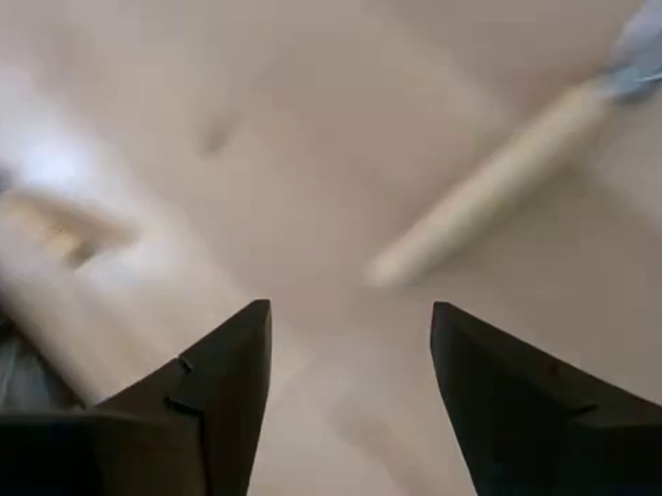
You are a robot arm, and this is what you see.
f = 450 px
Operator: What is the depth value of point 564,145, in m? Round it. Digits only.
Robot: 0.14
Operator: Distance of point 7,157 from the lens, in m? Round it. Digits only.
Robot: 0.27
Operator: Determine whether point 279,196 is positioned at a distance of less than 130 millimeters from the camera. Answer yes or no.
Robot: No
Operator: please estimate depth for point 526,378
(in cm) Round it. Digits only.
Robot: 7
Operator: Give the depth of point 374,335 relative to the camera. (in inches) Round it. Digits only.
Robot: 8
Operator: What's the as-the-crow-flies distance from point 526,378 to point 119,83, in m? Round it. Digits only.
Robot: 0.22
